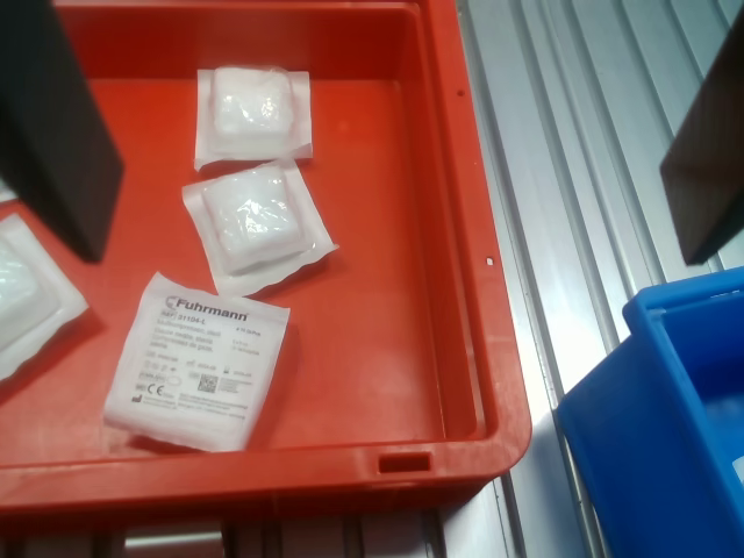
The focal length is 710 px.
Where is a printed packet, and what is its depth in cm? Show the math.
Position in the image: (200, 358)
Opposite edges: (173, 443), (216, 296)
Size in pixels = √((216 - 173)² + (443 - 296)²) = 153 px
Real size ≈ 7.6 cm
Distance = focal length × real size / size in pixels = 710 × 7.6 / 153 = 35.3 cm
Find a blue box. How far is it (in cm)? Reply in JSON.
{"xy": [674, 395], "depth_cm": 27.3}
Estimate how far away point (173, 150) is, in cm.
43.7
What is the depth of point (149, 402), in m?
0.34
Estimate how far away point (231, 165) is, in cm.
43.1
